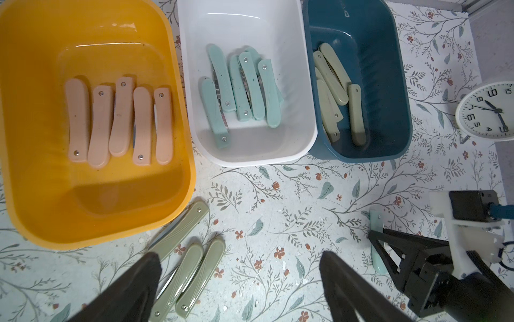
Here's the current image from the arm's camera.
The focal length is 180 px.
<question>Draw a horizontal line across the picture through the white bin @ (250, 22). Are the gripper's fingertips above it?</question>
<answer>No.</answer>
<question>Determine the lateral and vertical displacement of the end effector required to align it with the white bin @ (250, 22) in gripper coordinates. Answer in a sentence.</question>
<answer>The sideways and vertical offset from the gripper's axis to the white bin @ (250, 22) is 1.0 centimeters right and 14.1 centimeters up.</answer>
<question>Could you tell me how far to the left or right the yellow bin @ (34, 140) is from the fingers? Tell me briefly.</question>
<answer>22.7 centimeters left to line up with the yellow bin @ (34, 140).</answer>
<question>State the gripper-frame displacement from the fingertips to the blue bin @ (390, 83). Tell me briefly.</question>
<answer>Roughly 23.3 centimeters right, 6.0 centimeters up and 24.5 centimeters forward.</answer>
